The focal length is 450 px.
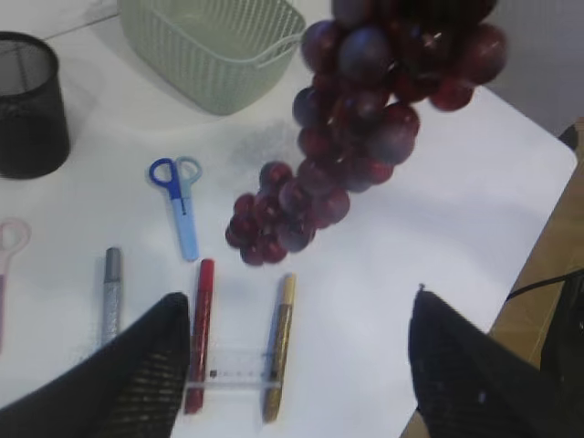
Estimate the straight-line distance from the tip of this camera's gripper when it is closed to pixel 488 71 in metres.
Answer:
0.100

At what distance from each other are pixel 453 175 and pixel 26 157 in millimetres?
483

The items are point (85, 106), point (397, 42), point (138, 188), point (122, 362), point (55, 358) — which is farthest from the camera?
point (85, 106)

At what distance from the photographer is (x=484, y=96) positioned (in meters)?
0.712

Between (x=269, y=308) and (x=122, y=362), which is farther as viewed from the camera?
(x=269, y=308)

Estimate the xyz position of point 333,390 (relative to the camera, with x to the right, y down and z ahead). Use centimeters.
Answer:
(3.6, 16.1, 39.0)

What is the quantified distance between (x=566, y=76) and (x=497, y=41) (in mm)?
707

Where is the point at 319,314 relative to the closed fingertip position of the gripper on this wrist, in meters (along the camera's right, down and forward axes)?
(0.024, 0.073, 0.306)

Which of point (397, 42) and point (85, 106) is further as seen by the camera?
point (85, 106)

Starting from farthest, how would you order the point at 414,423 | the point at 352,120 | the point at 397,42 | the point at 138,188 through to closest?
the point at 138,188
the point at 414,423
the point at 352,120
the point at 397,42

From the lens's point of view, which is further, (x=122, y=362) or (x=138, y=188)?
(x=138, y=188)

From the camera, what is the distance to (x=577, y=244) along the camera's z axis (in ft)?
5.664

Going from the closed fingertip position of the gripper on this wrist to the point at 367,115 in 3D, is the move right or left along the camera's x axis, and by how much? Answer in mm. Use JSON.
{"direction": "right", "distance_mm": 26}

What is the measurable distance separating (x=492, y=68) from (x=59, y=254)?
1.239 ft

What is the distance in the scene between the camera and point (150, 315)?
102 mm

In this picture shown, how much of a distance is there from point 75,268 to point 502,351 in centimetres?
38.3

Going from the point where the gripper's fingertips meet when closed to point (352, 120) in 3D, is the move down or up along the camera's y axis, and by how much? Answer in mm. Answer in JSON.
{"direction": "up", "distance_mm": 64}

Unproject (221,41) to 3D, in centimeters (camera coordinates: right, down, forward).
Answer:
(-9.6, -22.2, 61.4)

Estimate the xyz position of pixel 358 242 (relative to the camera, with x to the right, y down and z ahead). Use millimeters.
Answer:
(72, 41, 486)

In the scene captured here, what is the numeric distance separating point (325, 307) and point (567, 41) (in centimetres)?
58.3

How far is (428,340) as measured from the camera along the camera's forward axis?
0.105m

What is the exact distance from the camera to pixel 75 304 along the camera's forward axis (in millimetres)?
376

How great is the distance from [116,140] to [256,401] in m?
0.300

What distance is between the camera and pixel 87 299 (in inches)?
15.01

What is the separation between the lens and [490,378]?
3.07 inches

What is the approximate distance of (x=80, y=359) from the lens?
1.163 feet

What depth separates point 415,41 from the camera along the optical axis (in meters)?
0.150
